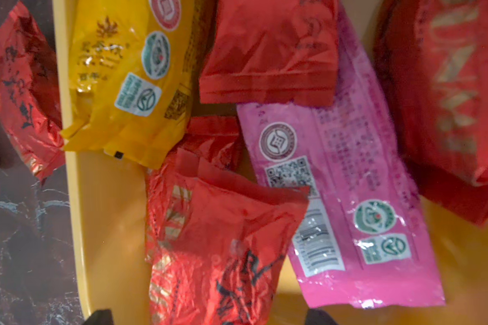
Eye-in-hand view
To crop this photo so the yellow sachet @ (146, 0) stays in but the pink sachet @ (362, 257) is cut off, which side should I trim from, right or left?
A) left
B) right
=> B) right
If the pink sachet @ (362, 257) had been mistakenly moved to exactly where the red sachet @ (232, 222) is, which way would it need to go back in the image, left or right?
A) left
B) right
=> B) right
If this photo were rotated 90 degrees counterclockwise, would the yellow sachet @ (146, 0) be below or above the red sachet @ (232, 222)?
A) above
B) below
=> B) below
